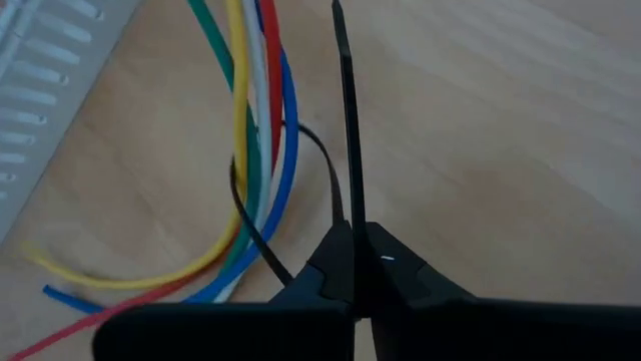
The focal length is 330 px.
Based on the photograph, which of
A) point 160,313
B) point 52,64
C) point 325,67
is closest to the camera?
point 160,313

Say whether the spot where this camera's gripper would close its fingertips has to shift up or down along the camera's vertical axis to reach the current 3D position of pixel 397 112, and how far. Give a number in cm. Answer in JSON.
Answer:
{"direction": "up", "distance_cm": 4.8}

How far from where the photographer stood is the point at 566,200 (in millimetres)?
112

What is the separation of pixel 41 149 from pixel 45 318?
10.9cm

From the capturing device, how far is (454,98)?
0.13 m

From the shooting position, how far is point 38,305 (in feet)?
0.70

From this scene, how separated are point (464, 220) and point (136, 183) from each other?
180 mm

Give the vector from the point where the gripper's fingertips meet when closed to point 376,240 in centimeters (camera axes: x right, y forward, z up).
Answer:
(0.4, -2.1, 0.3)

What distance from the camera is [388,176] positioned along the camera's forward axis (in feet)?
0.45

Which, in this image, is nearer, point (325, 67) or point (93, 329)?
point (325, 67)

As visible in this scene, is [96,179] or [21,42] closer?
[21,42]

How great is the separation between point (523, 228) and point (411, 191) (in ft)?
0.14

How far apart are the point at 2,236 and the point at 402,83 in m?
0.26

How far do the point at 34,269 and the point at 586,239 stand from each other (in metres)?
0.31

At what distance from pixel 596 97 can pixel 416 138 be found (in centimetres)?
6.2

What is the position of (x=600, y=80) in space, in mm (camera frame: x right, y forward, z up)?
(96, 112, 35)

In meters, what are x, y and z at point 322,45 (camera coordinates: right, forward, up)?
(0.000, 0.155, 0.065)

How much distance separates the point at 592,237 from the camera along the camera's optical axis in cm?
10.9

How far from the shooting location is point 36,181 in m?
0.20

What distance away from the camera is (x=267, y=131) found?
5.04 inches

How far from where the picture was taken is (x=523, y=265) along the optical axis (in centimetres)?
11.6

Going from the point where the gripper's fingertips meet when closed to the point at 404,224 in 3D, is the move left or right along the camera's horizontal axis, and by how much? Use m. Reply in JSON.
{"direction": "right", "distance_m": 0.023}

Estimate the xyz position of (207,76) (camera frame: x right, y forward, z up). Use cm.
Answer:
(-6.3, 18.0, 5.8)

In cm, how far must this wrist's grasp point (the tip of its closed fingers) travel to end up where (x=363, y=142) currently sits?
5.0

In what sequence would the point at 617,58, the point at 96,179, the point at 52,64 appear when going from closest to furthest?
the point at 617,58 → the point at 52,64 → the point at 96,179

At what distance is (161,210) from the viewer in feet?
0.61

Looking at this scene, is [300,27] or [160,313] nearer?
[160,313]
